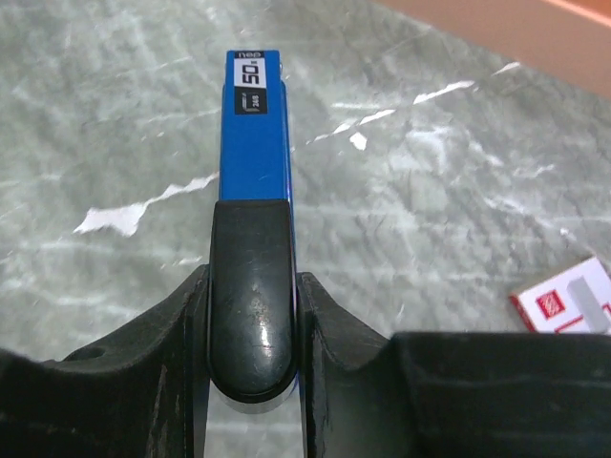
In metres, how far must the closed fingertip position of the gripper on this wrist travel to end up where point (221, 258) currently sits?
0.025

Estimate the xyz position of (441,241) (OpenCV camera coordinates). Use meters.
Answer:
(0.065, 0.006, 0.204)

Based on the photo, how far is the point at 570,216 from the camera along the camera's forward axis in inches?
8.04

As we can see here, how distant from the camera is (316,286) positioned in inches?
4.76

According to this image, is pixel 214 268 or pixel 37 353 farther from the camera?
pixel 37 353

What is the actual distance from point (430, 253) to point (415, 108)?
72 millimetres

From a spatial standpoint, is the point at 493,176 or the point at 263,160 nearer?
the point at 263,160

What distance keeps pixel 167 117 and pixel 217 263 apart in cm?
11.8

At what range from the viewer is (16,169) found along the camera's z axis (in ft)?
0.688

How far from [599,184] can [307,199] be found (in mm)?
138

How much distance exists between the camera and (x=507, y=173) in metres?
0.206

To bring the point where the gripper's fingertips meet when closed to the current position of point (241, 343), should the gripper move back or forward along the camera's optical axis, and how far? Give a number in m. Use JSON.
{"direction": "back", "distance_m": 0.032}

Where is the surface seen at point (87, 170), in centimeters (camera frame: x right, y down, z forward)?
(-11.5, -3.1, 20.9)

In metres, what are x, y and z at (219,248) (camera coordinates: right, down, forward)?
(-0.027, 0.006, 0.129)

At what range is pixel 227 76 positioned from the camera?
17.0 cm

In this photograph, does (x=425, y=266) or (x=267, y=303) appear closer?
(x=267, y=303)

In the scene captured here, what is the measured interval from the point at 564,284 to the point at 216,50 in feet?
0.663

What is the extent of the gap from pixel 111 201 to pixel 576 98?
0.778 ft

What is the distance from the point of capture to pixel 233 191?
144 millimetres

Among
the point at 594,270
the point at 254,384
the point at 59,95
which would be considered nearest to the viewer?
the point at 254,384

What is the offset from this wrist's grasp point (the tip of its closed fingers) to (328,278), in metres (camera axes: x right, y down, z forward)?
(0.028, 0.006, 0.054)

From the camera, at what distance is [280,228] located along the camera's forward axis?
5.30 inches

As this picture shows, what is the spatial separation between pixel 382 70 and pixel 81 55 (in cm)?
16.1

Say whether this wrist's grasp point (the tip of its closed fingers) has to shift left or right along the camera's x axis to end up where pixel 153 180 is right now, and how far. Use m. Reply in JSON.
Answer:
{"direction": "left", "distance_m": 0.062}

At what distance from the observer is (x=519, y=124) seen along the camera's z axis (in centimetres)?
20.9

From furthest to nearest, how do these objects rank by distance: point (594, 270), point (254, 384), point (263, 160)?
point (594, 270), point (263, 160), point (254, 384)

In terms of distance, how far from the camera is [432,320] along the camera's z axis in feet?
0.656
